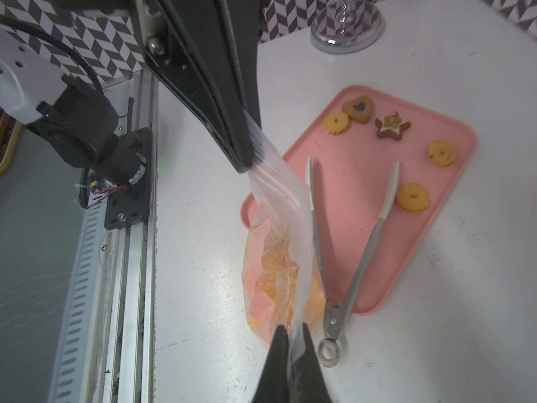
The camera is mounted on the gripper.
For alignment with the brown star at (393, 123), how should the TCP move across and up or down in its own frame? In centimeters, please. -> right by 17 cm; up by 4 cm
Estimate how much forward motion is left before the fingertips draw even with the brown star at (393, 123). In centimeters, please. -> 30 cm
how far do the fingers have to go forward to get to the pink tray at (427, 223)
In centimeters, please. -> 19 cm
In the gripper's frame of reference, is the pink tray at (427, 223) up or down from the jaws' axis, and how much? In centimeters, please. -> down by 5 cm
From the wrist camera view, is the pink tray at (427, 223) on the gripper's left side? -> no
